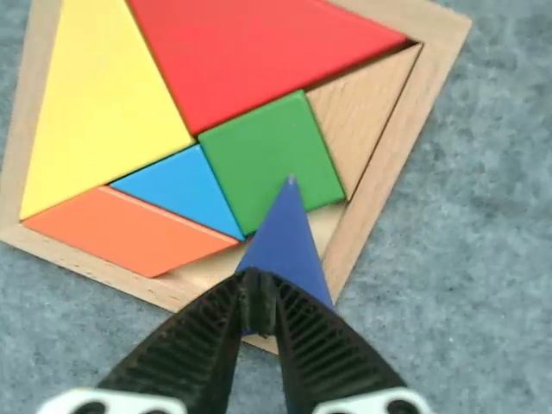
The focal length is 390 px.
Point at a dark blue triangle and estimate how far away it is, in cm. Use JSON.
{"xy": [285, 242], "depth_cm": 11.4}
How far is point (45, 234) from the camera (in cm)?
13.1
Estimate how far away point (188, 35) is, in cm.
11.0
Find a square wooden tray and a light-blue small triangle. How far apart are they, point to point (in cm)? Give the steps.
Square wooden tray: pixel (431, 86), depth ≈ 10.9 cm
Light-blue small triangle: pixel (182, 185), depth ≈ 12.1 cm
Gap in the image plane ≈ 7.8 cm
Depth gap = 12.1 - 10.9 = 1.2 cm
Total distance = √(gap in the image plane² + depth gap²) = √(7.8² + 1.2²) = 7.9 cm
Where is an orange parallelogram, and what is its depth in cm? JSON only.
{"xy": [130, 228], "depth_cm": 12.7}
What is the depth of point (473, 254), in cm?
12.8
